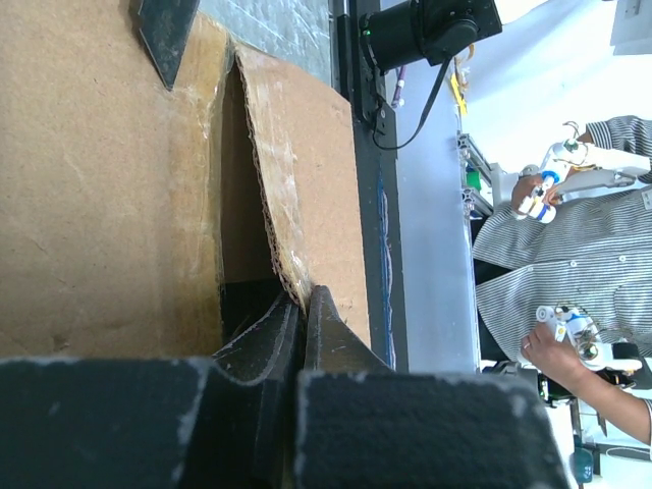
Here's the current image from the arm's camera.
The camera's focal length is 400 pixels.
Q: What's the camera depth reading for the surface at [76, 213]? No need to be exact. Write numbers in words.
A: Ninety-two millimetres
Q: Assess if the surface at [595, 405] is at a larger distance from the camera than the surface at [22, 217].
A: Yep
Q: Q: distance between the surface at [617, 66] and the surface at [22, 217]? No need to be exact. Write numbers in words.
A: One thousand five hundred seventy-three millimetres
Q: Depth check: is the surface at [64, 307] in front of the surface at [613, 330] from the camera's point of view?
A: Yep
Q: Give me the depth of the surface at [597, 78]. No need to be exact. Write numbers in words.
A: One thousand two hundred sixty-nine millimetres
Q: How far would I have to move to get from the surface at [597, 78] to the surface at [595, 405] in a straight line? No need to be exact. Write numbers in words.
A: One thousand forty-two millimetres
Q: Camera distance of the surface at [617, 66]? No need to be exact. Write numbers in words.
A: One thousand two hundred five millimetres
